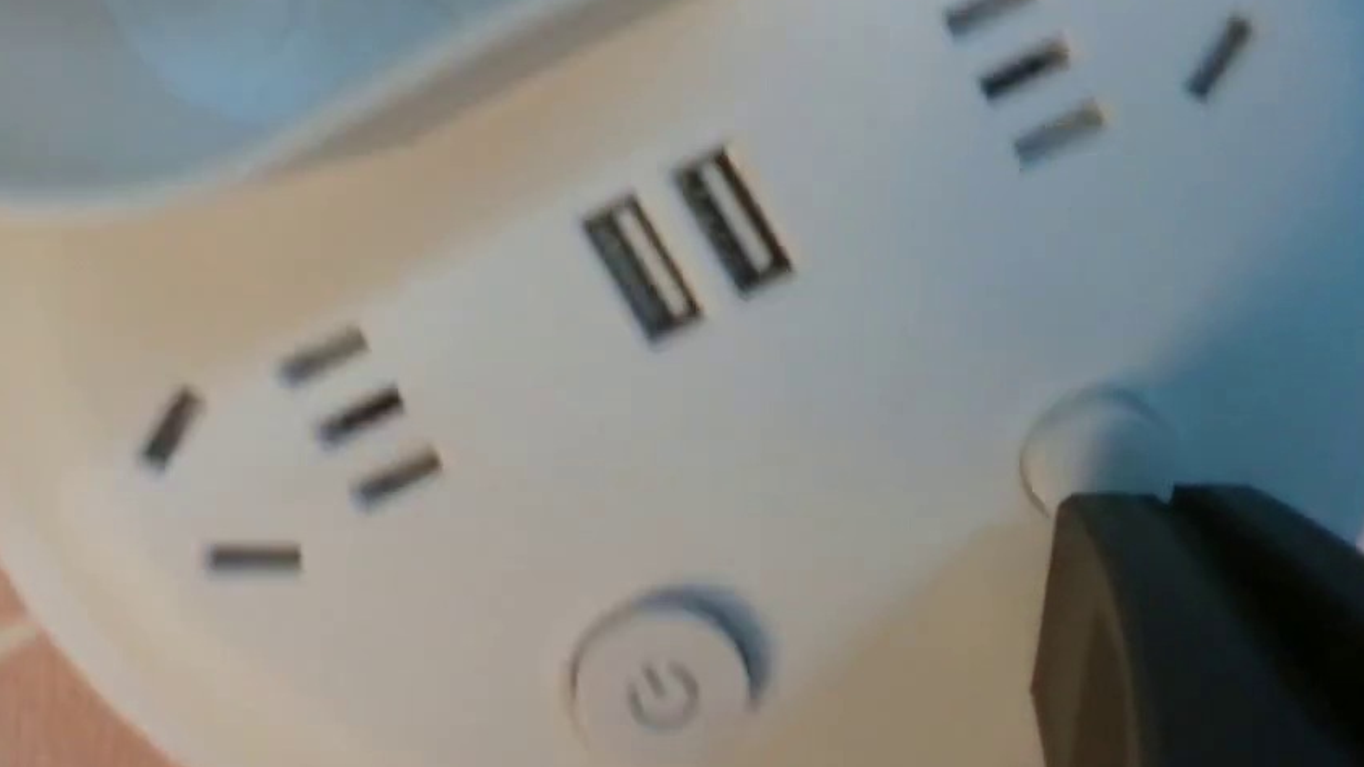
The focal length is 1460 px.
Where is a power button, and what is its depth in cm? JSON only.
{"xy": [665, 686], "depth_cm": 12.0}
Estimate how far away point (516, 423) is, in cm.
11.8
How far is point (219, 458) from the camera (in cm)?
11.8
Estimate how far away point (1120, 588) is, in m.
0.101
